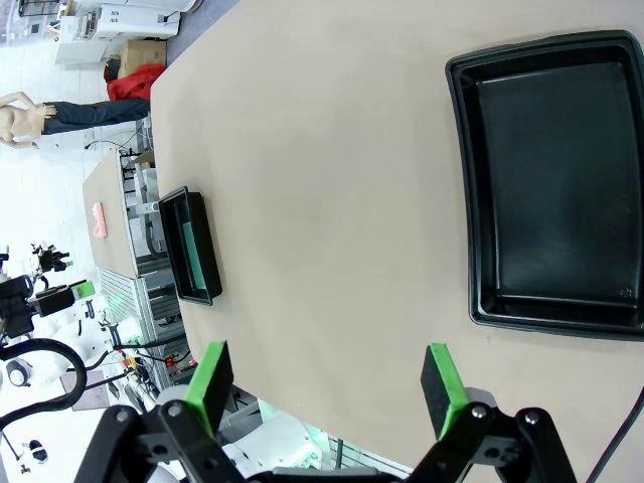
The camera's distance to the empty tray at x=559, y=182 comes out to 205 mm.
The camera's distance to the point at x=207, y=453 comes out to 75 mm.
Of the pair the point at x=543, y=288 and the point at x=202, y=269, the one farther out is the point at x=202, y=269.
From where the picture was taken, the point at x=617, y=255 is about 184 mm away.
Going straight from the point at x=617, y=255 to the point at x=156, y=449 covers 272 mm.
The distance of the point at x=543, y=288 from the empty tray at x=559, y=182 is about 77 mm.
